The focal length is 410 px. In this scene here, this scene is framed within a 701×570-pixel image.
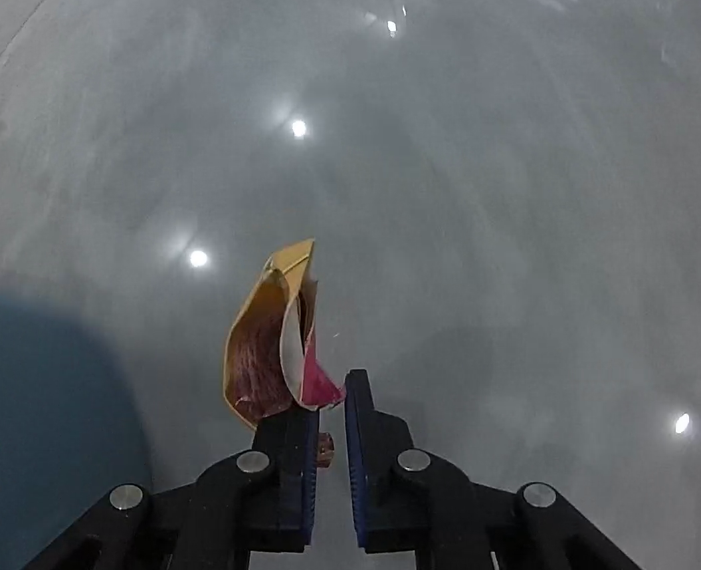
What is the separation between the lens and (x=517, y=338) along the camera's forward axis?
0.531ft

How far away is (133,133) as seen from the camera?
0.701 feet

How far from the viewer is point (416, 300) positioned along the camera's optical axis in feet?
0.560

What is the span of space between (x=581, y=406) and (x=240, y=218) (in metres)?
0.180

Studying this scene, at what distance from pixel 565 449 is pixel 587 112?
0.163 m

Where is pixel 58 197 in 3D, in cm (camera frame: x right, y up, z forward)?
(-19.5, 5.8, 21.9)

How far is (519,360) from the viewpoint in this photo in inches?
6.30

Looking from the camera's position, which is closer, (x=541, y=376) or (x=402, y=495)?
(x=402, y=495)

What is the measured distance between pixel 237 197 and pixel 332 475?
13.7 centimetres

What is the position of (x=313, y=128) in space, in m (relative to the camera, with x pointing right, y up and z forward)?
(-0.018, 0.078, 0.192)

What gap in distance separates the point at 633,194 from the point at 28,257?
36.6cm

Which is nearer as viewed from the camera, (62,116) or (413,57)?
(413,57)

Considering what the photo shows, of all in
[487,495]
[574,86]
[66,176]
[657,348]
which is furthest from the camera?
[66,176]

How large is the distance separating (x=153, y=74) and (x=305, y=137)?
128 millimetres

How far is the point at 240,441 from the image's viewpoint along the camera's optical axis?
0.174 m

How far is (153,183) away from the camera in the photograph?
20.4 centimetres

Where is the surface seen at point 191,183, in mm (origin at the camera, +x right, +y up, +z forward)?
(-84, 54, 199)

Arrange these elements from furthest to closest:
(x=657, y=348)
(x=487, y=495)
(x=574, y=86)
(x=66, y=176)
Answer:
(x=66, y=176)
(x=574, y=86)
(x=657, y=348)
(x=487, y=495)

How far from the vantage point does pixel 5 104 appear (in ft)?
0.849

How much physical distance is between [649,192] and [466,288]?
0.111m

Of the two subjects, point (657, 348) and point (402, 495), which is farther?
point (657, 348)

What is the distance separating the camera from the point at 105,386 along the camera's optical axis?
190 millimetres

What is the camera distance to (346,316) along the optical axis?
0.174 meters
